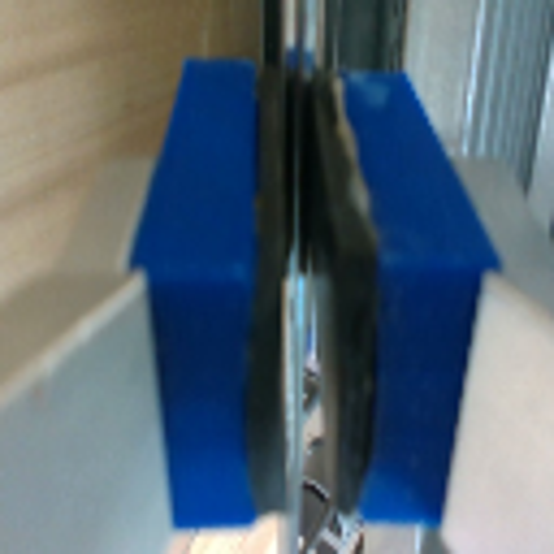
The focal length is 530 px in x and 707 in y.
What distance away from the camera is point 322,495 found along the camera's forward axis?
0.815 ft

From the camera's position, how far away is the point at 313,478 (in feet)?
0.828
